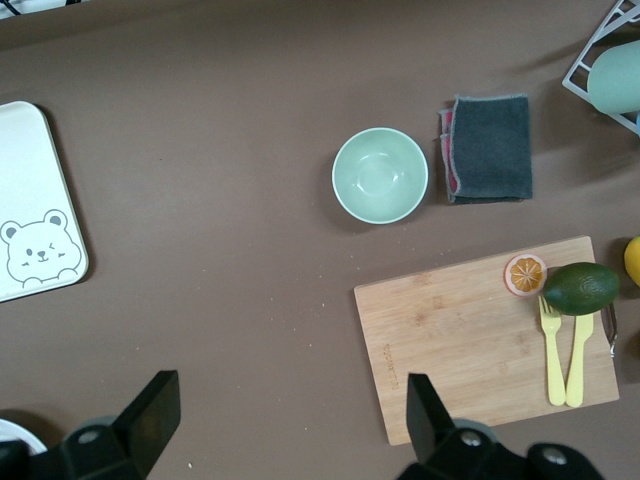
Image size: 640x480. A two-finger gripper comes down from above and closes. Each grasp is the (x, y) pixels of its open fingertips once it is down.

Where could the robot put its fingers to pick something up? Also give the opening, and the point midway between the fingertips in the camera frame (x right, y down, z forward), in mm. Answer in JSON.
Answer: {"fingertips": [[568, 319], [586, 256]], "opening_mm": 84, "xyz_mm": [329, 60, 494]}

